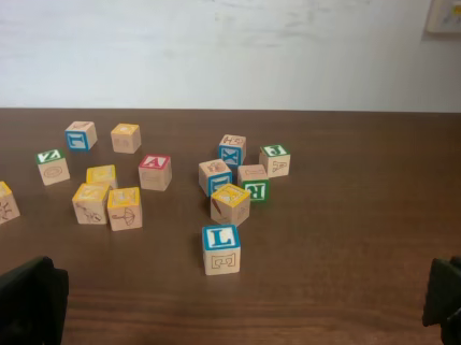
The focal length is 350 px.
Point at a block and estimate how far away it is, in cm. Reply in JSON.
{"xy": [221, 236], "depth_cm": 30.4}
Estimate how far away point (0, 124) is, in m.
0.57
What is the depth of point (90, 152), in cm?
49.3
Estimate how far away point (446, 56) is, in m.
0.59
